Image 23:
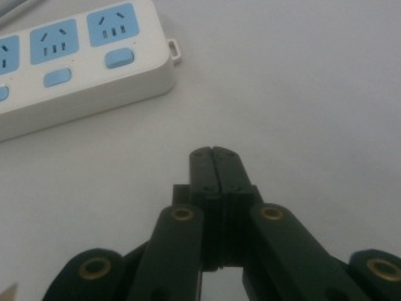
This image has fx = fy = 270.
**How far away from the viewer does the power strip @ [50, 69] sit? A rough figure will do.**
The power strip @ [50, 69] has a depth from the camera of 7 inches.

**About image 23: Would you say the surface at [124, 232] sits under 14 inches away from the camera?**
yep

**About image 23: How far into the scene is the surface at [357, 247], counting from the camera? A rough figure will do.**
The distance from the camera to the surface at [357, 247] comes out to 6 inches.

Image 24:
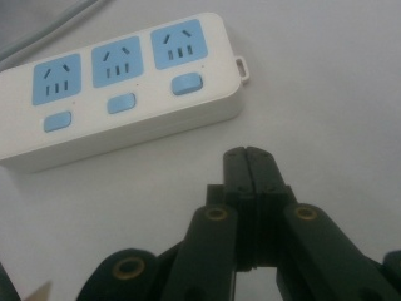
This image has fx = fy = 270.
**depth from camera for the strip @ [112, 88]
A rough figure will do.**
By my estimate, the strip @ [112, 88] is 7 inches from the camera.

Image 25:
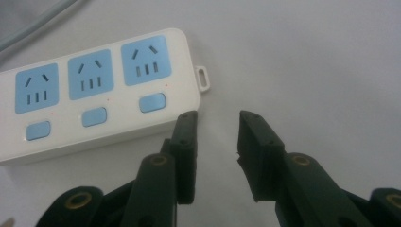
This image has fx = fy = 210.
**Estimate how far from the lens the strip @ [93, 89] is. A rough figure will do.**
In this image, the depth of the strip @ [93, 89] is roughly 6 inches.

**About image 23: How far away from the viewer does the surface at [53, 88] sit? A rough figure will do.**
The surface at [53, 88] appears at a camera distance of 7 inches.

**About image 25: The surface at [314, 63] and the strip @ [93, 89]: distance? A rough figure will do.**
The 3D distance between the surface at [314, 63] and the strip @ [93, 89] comes to 7 inches.

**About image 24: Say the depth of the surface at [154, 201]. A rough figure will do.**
The distance between the lens and the surface at [154, 201] is 7 inches.

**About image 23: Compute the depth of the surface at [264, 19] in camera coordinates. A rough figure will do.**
The z-distance from the camera to the surface at [264, 19] is 9 inches.

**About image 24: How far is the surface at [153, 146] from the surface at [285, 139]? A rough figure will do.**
The surface at [285, 139] lies at a distance from the surface at [153, 146] of about 3 inches.

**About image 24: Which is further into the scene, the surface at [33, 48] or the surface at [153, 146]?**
Out of the surface at [33, 48] and the surface at [153, 146], the one further from the camera is the surface at [33, 48].

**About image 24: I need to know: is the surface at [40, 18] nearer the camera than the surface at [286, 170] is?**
nope

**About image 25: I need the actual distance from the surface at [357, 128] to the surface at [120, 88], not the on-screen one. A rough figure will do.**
In the real scene, the surface at [357, 128] and the surface at [120, 88] are separated by 7 inches, point to point.

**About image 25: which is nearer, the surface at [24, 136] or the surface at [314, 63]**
Looking at the surface at [24, 136] and the surface at [314, 63], the camera sits closer to the surface at [24, 136].

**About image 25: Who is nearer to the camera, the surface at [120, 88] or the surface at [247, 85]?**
For the surface at [120, 88] versus the surface at [247, 85], closer to the camera is the surface at [120, 88].

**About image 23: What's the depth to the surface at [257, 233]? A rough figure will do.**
From where the picture was taken, the surface at [257, 233] is about 3 inches away.

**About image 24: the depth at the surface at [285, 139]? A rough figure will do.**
The depth at the surface at [285, 139] is 7 inches.

